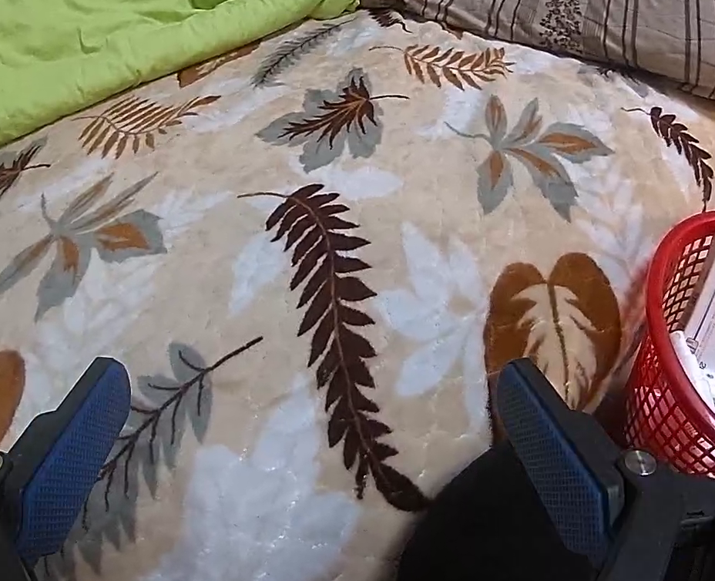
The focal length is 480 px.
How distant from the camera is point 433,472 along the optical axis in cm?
21.3

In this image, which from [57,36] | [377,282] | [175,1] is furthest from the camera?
[175,1]

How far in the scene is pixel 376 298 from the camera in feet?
0.87

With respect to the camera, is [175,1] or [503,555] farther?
[175,1]

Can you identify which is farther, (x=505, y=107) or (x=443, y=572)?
(x=505, y=107)

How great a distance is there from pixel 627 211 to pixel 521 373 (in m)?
0.27

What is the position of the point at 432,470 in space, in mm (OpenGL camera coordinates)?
(37, -86, -213)

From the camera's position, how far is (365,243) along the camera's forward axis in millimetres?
296

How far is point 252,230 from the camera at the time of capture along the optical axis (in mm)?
315

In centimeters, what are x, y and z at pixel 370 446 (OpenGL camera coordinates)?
(0.7, -7.4, -21.7)

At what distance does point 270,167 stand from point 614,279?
0.27 m

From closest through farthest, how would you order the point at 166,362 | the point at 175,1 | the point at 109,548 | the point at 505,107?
the point at 109,548 → the point at 166,362 → the point at 505,107 → the point at 175,1

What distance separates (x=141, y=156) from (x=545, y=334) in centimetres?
36.8

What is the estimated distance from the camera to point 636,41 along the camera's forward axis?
0.42 metres

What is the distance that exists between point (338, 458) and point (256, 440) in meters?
0.04

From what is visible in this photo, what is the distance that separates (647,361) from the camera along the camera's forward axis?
240mm

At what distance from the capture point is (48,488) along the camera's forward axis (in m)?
0.07

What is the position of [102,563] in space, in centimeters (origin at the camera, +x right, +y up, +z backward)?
(-11.1, -13.1, -16.9)

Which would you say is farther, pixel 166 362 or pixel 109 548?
pixel 166 362

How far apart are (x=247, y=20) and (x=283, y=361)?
51.4 centimetres

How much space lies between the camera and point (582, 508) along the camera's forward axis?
0.07m

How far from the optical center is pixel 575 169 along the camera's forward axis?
34.1cm

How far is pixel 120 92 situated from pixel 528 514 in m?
0.59
